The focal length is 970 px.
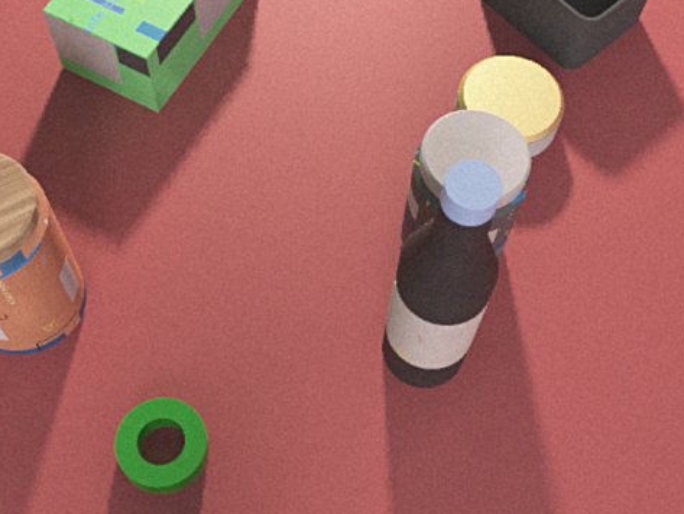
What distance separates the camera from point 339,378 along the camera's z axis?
2.257 feet

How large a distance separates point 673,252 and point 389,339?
24.7cm

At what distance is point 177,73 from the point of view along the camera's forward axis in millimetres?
781

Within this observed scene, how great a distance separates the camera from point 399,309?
0.602 m

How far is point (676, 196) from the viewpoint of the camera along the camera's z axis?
0.766 m

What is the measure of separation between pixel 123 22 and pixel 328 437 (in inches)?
13.64

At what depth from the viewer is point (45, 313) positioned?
2.111ft

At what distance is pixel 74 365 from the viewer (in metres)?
0.685

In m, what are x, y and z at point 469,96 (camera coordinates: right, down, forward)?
(0.100, -0.126, 0.759)

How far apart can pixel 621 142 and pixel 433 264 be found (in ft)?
1.036

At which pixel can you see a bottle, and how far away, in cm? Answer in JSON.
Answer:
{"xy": [444, 280], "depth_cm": 54.8}

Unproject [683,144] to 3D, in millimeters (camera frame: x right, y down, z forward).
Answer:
(280, -92, 789)

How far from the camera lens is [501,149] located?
634mm

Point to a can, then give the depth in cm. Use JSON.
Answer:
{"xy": [515, 97], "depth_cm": 76.0}

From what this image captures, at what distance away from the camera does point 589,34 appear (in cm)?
77.8
